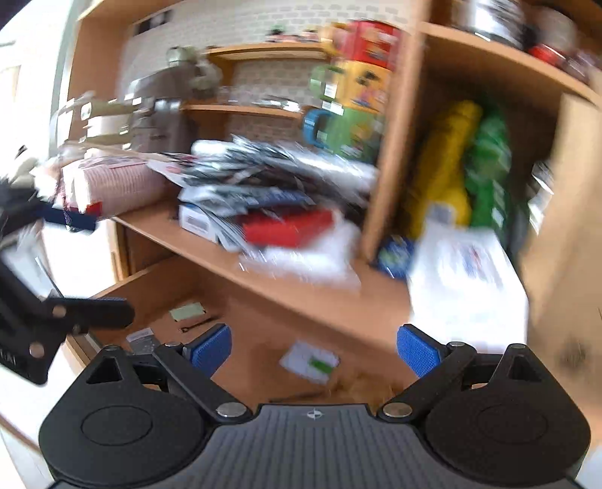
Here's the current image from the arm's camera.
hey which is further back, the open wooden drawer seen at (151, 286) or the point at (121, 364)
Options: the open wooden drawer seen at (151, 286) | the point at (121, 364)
the open wooden drawer seen at (151, 286)

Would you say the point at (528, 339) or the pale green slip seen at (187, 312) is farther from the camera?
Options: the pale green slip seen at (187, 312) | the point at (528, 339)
the pale green slip seen at (187, 312)

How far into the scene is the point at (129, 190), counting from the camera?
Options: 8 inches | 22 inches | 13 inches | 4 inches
13 inches

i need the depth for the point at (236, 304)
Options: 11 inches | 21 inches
21 inches

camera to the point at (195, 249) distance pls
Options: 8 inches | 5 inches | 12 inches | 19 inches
12 inches

